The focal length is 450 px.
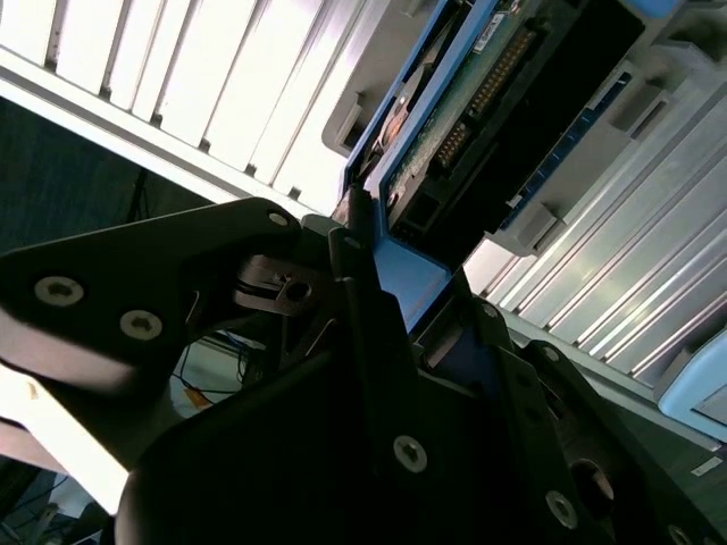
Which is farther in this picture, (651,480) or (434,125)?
(434,125)

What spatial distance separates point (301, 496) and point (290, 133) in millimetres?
324

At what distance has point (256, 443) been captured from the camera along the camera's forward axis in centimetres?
6.5

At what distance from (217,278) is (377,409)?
0.050 meters

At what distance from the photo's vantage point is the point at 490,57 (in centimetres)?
11.9

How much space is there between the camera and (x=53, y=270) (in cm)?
7.3

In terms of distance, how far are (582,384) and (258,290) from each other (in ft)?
0.284

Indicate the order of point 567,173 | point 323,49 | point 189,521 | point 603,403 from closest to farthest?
point 189,521 → point 603,403 → point 323,49 → point 567,173

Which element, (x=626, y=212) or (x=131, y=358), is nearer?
(x=131, y=358)

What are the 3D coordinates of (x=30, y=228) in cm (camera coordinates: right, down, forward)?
(-97.9, -11.8, 131.1)

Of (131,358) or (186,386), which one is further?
(186,386)

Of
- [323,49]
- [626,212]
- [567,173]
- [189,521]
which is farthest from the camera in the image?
[626,212]

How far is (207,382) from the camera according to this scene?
1.399m

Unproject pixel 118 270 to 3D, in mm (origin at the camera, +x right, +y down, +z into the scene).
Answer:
(-43, 0, 78)

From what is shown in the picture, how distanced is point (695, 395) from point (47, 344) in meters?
0.530

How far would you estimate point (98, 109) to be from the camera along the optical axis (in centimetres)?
34.3

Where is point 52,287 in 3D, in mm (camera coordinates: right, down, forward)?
(-49, 3, 70)

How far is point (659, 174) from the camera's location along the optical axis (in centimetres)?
36.1

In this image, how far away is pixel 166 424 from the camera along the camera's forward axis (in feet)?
0.234

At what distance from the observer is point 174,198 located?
4.050 ft

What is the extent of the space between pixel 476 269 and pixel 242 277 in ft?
1.086

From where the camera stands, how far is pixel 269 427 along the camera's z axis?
68 mm

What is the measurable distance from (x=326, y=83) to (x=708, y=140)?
298mm
